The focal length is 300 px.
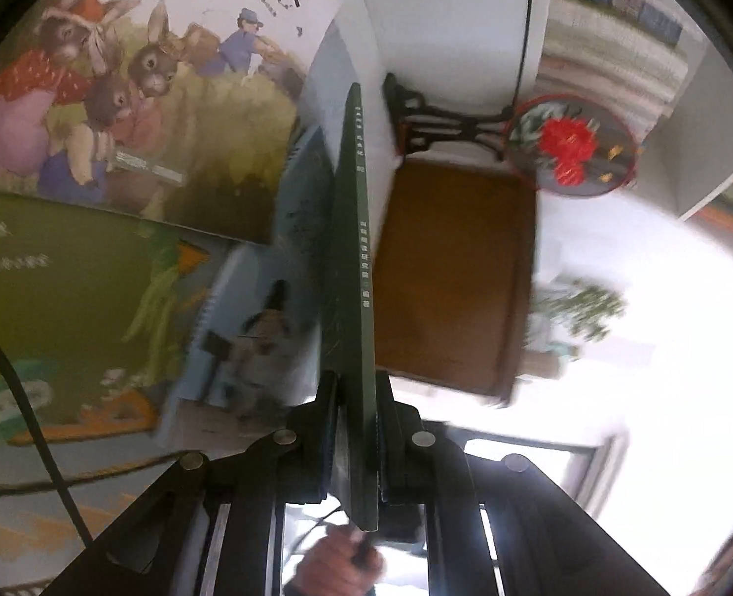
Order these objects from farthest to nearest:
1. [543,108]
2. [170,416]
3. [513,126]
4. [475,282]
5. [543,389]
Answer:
[543,389] → [475,282] → [513,126] → [543,108] → [170,416]

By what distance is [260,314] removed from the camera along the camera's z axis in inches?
6.57

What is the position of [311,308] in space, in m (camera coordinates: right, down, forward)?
(-0.042, 0.008, 0.228)

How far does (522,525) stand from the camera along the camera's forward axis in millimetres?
46

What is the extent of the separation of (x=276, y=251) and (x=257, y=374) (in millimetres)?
76

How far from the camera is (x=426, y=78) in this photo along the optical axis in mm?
307

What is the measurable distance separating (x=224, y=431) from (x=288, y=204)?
0.14 meters

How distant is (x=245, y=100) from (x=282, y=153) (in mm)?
40

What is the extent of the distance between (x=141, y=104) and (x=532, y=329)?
1.01 m

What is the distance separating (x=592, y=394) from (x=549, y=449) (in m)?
0.43

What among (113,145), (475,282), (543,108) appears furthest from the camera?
(475,282)

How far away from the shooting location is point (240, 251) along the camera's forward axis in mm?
140

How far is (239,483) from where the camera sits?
2.34 inches

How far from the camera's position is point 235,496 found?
0.180ft

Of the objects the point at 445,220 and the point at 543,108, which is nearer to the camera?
the point at 543,108

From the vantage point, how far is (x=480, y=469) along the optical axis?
0.07 metres

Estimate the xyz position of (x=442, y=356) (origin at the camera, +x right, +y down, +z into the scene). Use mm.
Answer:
(106, 82, 409)

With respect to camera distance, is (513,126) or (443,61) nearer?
(443,61)

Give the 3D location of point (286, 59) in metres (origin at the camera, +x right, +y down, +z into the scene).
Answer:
(-0.045, -0.141, 0.134)

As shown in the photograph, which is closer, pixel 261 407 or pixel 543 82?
pixel 261 407

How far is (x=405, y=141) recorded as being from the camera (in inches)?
16.21

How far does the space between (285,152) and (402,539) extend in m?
0.30

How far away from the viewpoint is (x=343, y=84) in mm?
210
